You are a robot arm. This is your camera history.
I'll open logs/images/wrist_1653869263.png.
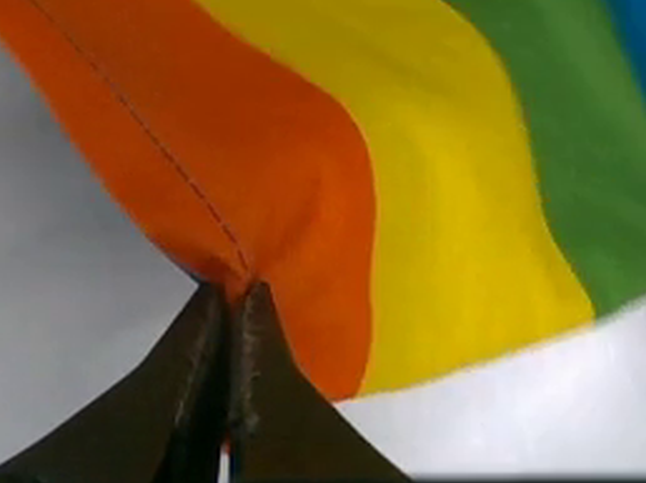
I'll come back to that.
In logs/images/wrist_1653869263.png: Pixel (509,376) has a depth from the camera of 30 centimeters.
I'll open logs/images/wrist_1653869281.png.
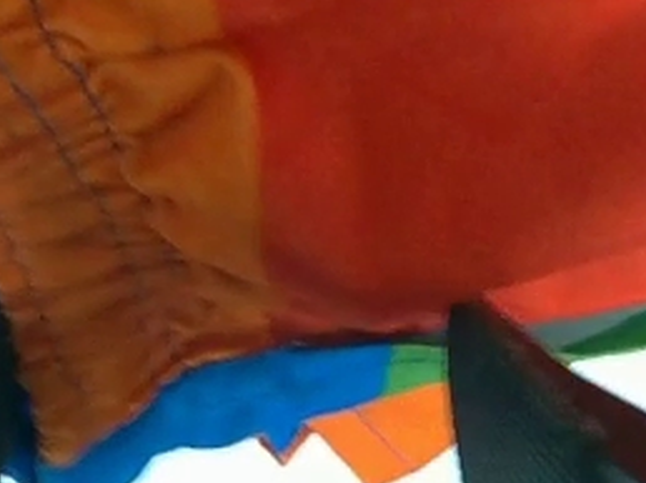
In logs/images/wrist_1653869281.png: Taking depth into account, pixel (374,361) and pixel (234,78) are 6 centimeters apart.
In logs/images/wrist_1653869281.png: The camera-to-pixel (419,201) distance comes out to 13 centimeters.
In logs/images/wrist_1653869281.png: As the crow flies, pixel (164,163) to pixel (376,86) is 3 centimeters.
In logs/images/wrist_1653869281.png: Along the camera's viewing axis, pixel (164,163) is 11 centimeters out.
